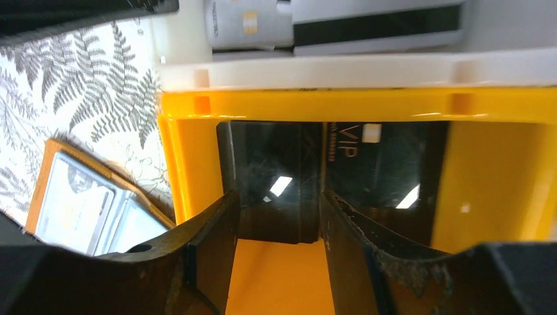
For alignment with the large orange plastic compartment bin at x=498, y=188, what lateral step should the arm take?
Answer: Right by 8.5 cm.
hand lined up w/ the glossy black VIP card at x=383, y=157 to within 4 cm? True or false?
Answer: False.
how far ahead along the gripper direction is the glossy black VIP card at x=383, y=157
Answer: Approx. 2.9 cm.
